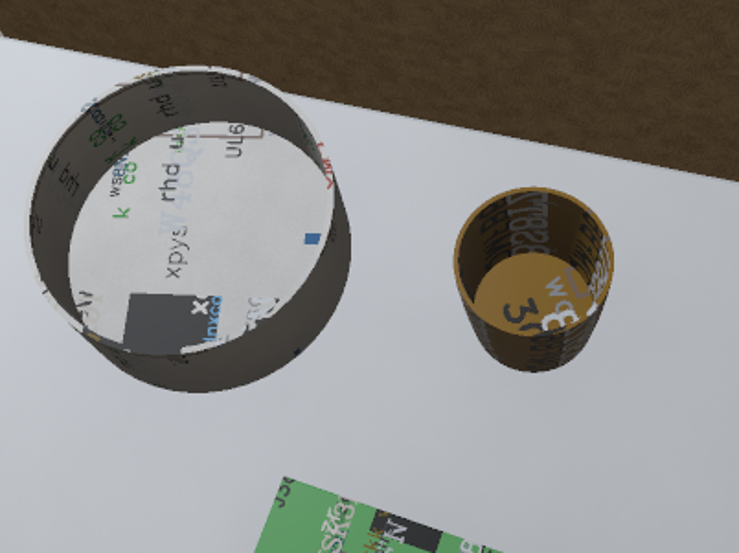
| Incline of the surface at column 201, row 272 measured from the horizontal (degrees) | 0 degrees |
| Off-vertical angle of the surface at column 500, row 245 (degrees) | 5 degrees |
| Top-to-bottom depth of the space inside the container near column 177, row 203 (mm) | 35 mm |
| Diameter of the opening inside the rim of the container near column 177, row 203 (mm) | 92 mm |
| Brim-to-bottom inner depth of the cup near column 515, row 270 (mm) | 42 mm |
